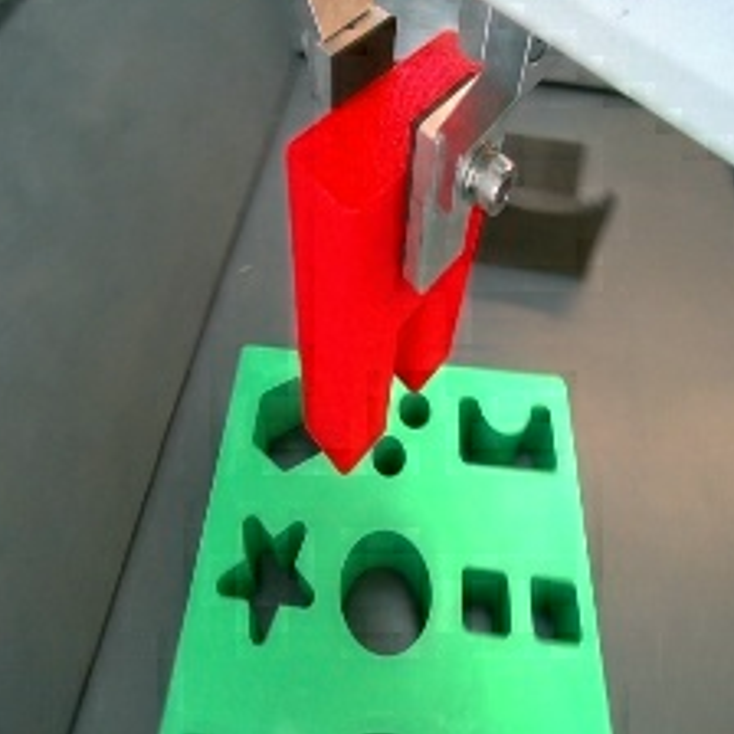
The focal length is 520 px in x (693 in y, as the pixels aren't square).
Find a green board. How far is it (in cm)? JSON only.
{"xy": [466, 509], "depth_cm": 31.4}
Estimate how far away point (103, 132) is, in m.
0.404
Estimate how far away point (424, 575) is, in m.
0.307
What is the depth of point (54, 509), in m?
0.318
